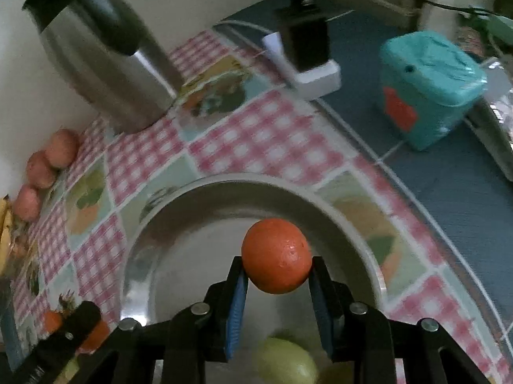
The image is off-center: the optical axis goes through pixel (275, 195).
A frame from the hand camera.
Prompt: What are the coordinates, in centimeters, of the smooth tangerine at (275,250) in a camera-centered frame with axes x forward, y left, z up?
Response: (10.1, 0.0, -2.1)

